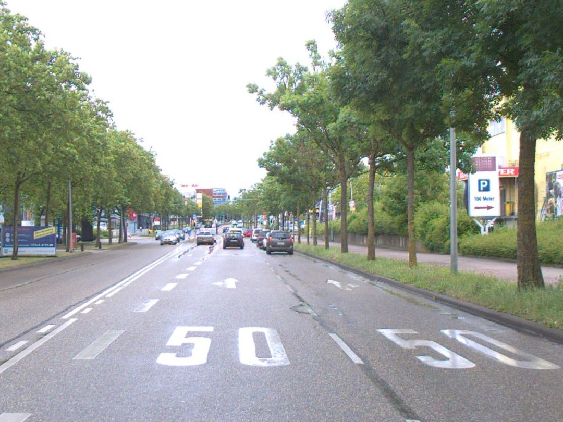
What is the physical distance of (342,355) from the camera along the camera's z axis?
10503 millimetres

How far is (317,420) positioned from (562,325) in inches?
291

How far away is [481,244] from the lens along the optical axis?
39.5 meters

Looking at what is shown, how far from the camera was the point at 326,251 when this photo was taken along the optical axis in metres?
49.6

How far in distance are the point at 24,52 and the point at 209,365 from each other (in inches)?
928

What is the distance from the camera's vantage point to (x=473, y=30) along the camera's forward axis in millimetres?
15606

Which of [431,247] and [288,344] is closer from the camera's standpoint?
[288,344]

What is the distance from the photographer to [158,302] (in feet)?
58.3

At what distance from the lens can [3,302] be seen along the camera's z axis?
18689 mm

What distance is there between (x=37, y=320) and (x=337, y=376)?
721 cm

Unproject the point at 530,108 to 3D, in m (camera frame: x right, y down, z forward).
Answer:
(4.21, -1.64, 14.40)

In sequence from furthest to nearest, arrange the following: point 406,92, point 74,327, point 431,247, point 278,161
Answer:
point 278,161
point 431,247
point 406,92
point 74,327

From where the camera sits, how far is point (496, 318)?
15.7 metres

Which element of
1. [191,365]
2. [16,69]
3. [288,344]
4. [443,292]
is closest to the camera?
[191,365]

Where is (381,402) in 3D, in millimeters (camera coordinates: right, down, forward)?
(889, 1636, 7517)

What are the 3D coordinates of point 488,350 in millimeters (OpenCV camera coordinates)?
(2705, 1751, 11090)

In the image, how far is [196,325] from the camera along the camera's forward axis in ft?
43.8

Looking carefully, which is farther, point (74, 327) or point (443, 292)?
point (443, 292)

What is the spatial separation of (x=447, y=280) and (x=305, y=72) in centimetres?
2383

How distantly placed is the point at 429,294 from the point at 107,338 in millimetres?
11396

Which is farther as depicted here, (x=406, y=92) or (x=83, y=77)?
(x=83, y=77)

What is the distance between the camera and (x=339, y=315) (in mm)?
15534

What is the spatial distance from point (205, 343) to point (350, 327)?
3.05m
